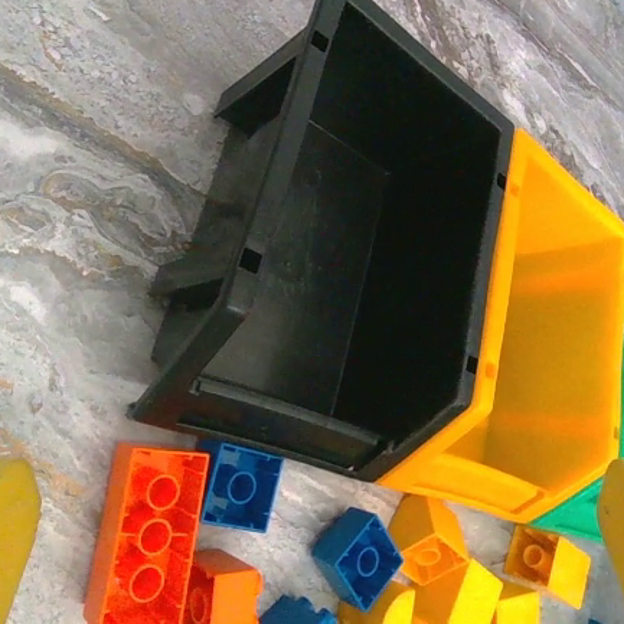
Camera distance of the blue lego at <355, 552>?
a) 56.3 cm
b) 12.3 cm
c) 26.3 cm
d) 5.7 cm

c

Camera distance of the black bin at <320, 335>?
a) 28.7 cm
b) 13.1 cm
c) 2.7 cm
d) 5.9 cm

a

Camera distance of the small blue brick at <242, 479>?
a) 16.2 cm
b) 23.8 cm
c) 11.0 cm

b

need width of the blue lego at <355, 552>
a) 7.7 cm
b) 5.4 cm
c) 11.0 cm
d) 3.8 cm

d

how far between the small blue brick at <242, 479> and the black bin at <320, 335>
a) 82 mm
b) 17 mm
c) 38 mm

a

